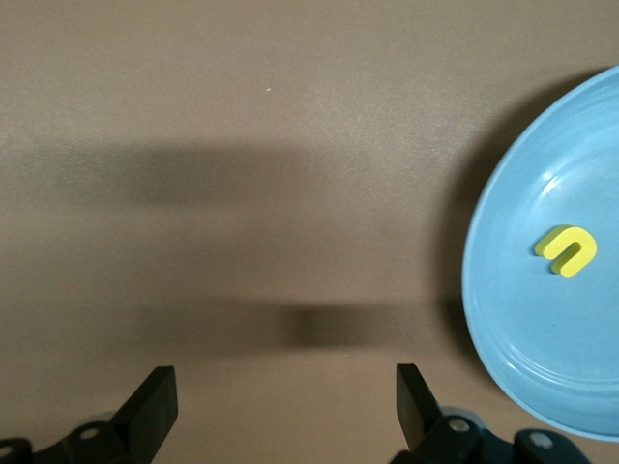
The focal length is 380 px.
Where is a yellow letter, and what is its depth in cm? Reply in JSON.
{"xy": [567, 249], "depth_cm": 19.7}
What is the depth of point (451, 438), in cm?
9.8
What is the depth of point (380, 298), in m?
0.21
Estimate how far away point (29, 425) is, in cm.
21.9
